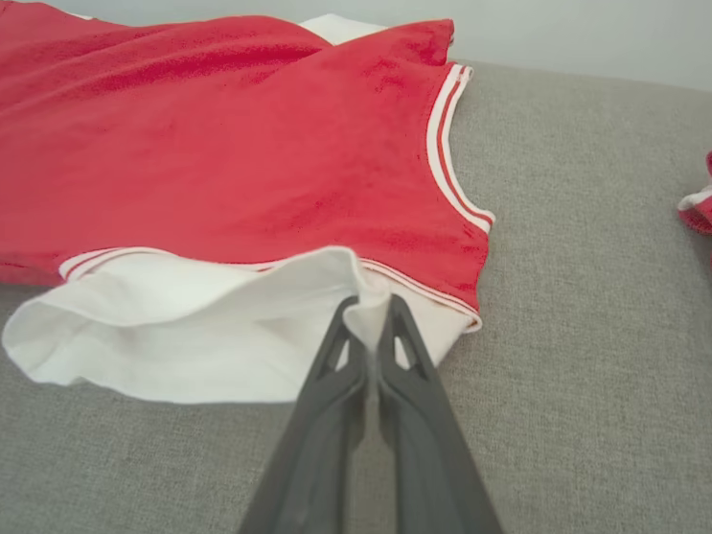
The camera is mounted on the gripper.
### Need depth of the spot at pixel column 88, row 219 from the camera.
257 mm.

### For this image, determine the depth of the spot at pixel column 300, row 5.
550 mm.

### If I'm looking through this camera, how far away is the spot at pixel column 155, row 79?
343 mm.

